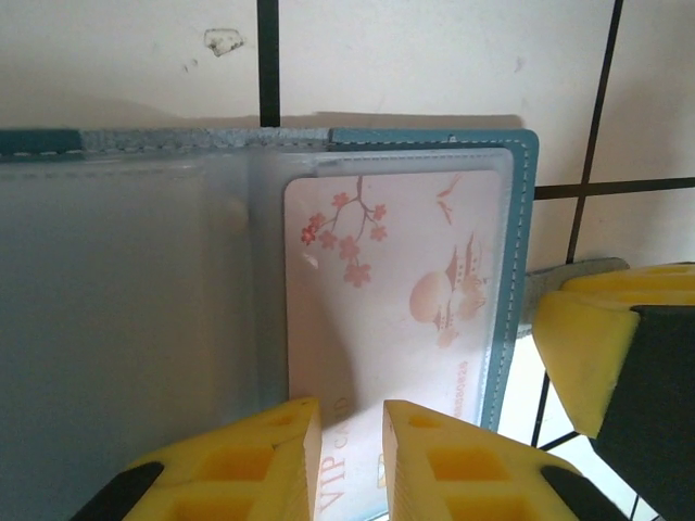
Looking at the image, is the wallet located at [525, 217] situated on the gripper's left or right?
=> right
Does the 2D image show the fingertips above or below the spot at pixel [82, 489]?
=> above
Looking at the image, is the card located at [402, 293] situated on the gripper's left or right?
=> right
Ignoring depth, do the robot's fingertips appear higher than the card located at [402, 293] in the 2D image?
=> no
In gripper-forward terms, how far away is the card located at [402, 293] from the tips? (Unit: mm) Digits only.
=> 19
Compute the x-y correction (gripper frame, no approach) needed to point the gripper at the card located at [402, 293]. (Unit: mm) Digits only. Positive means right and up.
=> [12, 21]
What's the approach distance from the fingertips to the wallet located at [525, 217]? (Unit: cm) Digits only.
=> 4.0
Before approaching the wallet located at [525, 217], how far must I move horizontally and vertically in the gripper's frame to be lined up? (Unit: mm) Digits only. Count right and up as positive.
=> [47, 32]
